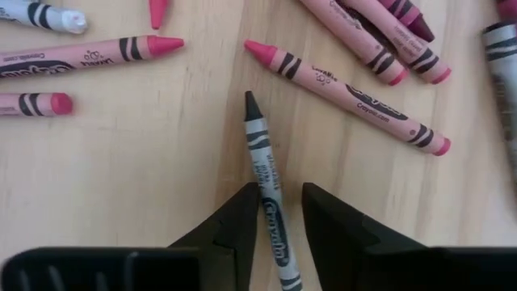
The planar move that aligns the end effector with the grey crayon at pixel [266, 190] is 0.7 centimetres to the left and 0.6 centimetres up.
